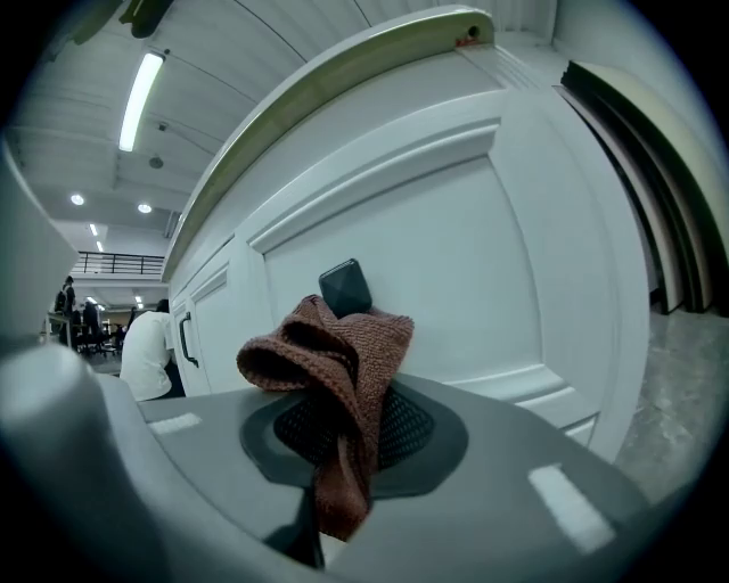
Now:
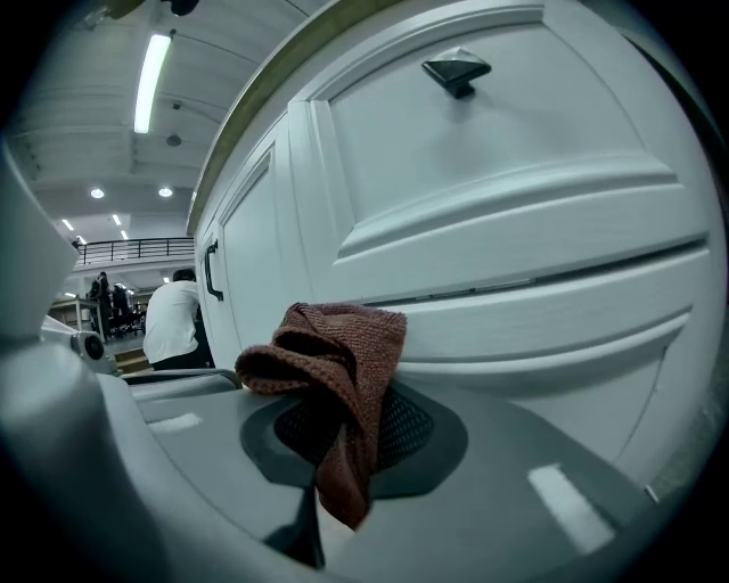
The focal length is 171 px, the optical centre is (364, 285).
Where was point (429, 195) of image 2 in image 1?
hidden
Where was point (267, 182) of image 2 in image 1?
[229, 295]
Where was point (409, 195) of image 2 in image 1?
hidden
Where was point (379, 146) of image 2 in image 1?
hidden
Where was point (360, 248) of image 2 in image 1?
hidden
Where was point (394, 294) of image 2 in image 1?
hidden
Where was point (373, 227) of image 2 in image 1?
hidden
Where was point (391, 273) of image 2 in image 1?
hidden
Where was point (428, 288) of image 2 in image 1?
hidden
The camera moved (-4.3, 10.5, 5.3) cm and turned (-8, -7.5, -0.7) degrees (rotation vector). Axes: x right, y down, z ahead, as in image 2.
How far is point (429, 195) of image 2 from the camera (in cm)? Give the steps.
In image 1: hidden, so can't triangulate
Depth by eye ≈ 8.2 cm
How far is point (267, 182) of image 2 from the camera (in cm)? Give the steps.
In image 1: (229, 295)
Lens distortion: too large to triangulate
Depth by eye ≈ 17.1 cm
